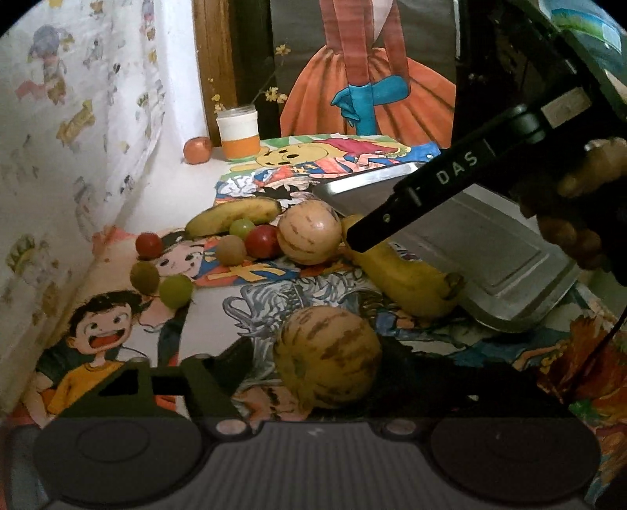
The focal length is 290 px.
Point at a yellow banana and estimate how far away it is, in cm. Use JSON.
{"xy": [425, 293], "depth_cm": 16.3}
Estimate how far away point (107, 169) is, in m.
0.259
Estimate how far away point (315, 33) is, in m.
0.638
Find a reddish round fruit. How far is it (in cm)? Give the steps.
Pixel: (262, 245)
Edges: (258, 225), (265, 258)
Apparent size = √((265 − 258)² + (258 − 225)²) = 34 px
Actual size ≈ 3.0 cm
Depth = focal length × actual size / apparent size = 290 × 3.0 / 34 = 25.6 cm
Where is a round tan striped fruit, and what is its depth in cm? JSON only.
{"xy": [327, 351], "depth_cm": 11.7}
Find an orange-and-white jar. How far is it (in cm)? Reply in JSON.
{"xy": [238, 126], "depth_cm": 50.5}
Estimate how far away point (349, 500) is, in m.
0.038
